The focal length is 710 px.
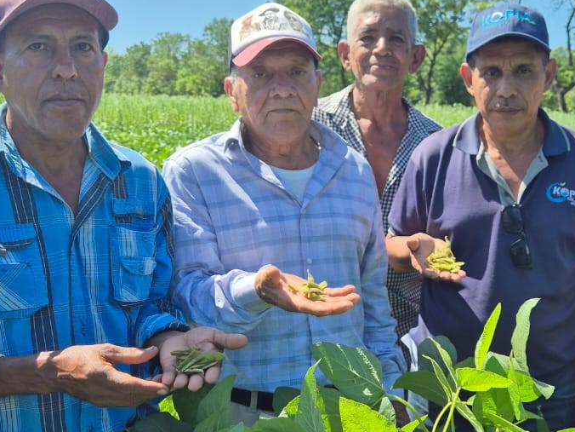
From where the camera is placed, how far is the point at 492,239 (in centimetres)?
208

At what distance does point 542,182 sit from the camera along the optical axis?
208cm

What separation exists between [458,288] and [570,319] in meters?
0.35

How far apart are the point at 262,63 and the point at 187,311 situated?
72 centimetres

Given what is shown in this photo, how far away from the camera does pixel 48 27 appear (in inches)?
65.0

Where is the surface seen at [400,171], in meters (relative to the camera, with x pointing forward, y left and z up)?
(2.87, -0.46, 0.18)

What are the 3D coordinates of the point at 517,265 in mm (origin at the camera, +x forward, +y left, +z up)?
(2051, -680, -147)

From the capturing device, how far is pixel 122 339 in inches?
66.1

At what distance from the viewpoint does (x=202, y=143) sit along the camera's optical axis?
2079 mm

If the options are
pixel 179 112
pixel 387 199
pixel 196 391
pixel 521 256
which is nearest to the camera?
pixel 196 391

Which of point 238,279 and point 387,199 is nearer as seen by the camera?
point 238,279

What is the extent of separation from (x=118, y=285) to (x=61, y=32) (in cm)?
58

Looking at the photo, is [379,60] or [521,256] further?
[379,60]

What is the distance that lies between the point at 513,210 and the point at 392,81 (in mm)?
1075

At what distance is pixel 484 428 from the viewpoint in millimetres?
1132

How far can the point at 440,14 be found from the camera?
4317 cm

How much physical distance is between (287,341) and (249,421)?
233mm

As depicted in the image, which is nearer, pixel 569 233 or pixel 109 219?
pixel 109 219

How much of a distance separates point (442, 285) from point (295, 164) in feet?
1.95

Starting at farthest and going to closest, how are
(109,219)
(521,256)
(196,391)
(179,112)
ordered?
(179,112) > (521,256) > (109,219) > (196,391)

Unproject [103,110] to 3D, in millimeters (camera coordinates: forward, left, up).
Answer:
(22857, 5648, 3293)

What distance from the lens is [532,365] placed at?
81.5 inches

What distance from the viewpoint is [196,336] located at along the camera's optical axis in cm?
156
